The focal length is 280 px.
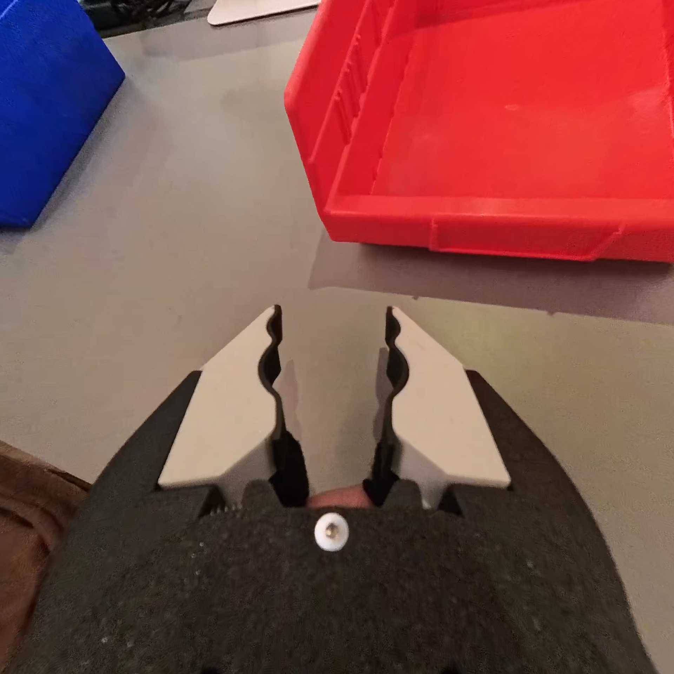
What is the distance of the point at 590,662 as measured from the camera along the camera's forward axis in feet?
0.12

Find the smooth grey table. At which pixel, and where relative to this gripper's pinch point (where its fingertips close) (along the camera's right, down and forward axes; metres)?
(164, 291), offset (-0.149, -0.024, 0.093)

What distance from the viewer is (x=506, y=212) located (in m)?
0.13

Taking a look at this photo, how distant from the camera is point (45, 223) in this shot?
1.073 feet

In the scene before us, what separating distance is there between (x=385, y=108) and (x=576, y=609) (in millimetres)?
289

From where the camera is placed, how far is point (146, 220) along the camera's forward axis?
28.4cm

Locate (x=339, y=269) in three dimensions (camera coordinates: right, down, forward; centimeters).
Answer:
(0.2, -5.0, 21.0)

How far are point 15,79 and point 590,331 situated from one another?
565mm

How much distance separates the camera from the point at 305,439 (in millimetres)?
174

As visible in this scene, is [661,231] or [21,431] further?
[21,431]

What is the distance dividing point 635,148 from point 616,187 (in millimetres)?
33

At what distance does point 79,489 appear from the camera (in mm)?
206

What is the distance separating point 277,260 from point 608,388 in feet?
0.73

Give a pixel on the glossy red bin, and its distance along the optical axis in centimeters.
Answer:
(510, 226), 13.6 centimeters

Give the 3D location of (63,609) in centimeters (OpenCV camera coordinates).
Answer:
(-4.3, 4.2, 4.4)

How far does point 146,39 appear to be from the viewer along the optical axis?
1.414 feet

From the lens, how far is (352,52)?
0.543 feet

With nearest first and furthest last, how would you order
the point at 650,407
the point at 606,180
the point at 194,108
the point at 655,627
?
the point at 655,627, the point at 650,407, the point at 606,180, the point at 194,108

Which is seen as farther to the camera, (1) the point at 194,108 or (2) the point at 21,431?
(1) the point at 194,108
